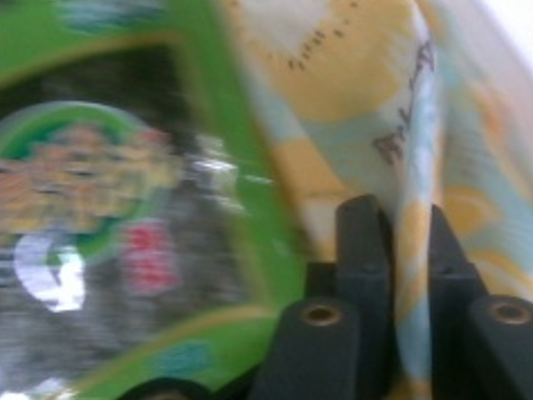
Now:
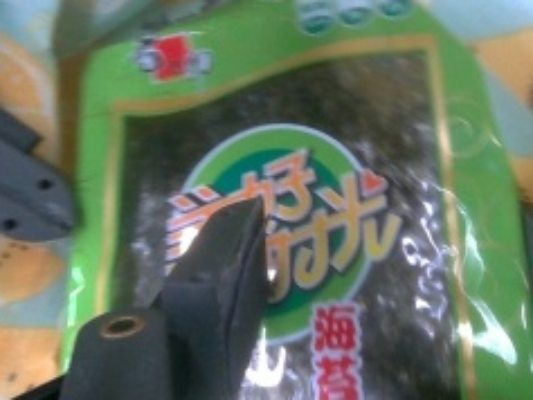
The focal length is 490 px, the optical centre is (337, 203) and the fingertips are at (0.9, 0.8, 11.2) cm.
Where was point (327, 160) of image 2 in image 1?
[108, 125]
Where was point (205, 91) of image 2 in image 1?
out of view
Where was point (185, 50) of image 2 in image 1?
out of view
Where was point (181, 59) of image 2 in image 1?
out of view
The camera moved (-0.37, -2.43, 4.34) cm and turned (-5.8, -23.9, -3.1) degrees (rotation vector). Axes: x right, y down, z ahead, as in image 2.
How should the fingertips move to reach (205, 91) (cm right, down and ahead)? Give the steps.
Same point in image 1: out of view, so can't triangulate
Depth by eye ≈ 11.9 cm
Right of the camera = (x - centre x) × depth / focal length = (205 - 337) × 11.9 / 490 = -3.2 cm
Down from the camera = (y - centre y) × depth / focal length = (91 - 203) × 11.9 / 490 = -2.7 cm
Offset = (right, down, depth) - fingertips = (-3.2, -2.7, 11.9) - (0.9, 0.8, 11.2) = (-4.1, -3.5, 0.7) cm
Between the fingers? no
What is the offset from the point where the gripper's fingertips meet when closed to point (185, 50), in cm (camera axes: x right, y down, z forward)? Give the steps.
Same point in image 1: out of view, so can't triangulate
Depth by eye ≈ 12.0 cm
Right of the camera = (x - centre x) × depth / focal length = (185 - 337) × 12.0 / 490 = -3.7 cm
Down from the camera = (y - centre y) × depth / focal length = (50 - 203) × 12.0 / 490 = -3.7 cm
Offset = (right, down, depth) - fingertips = (-3.7, -3.7, 12.0) - (0.9, 0.8, 11.2) = (-4.6, -4.5, 0.8) cm
Between the fingers? no
